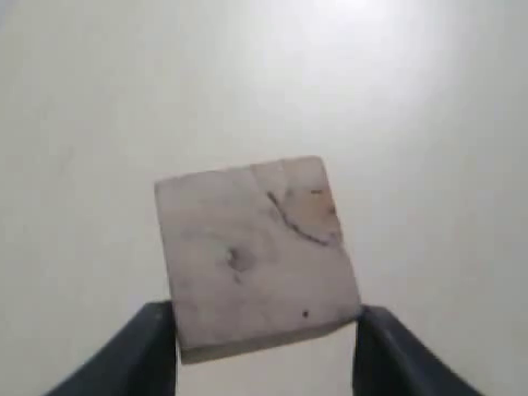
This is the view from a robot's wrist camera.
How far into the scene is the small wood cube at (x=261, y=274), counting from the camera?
It's about 0.114 metres away.
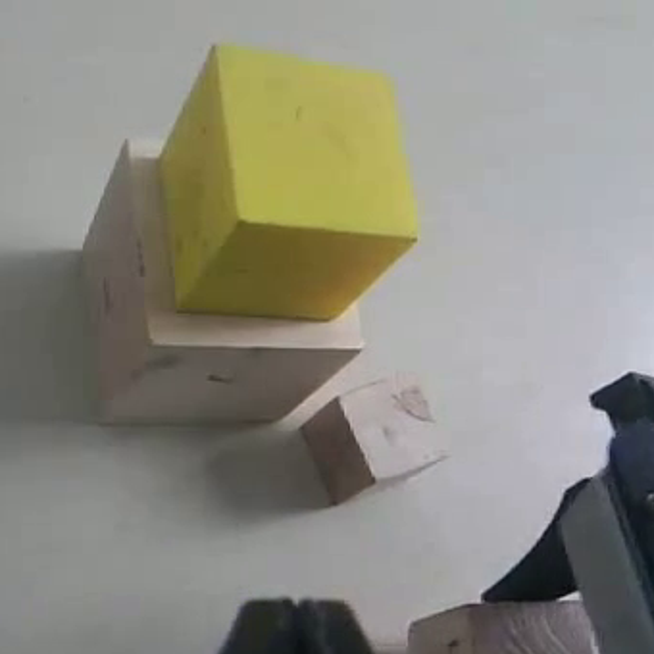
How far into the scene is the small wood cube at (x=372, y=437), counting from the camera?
It's about 0.380 metres away.
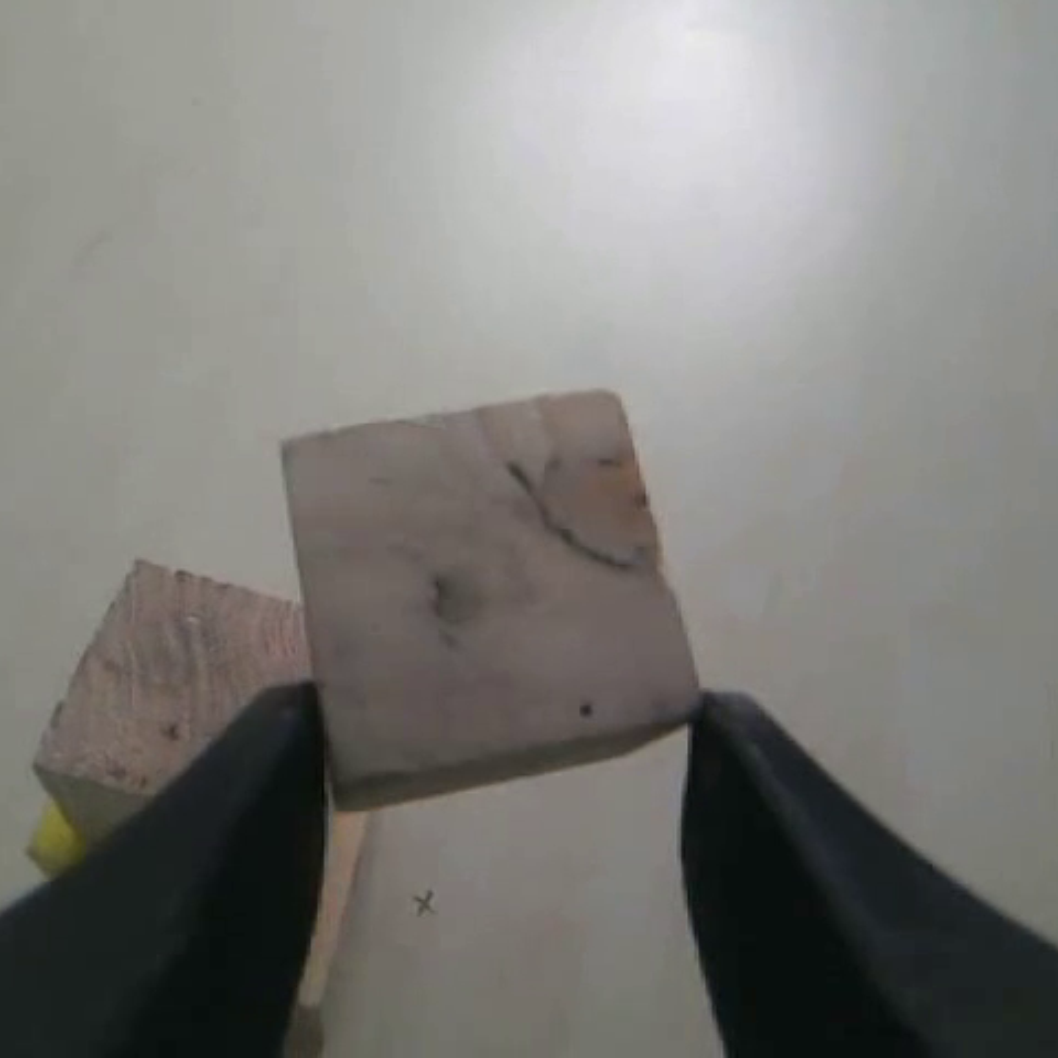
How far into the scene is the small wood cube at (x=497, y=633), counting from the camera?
It's about 0.115 metres away.
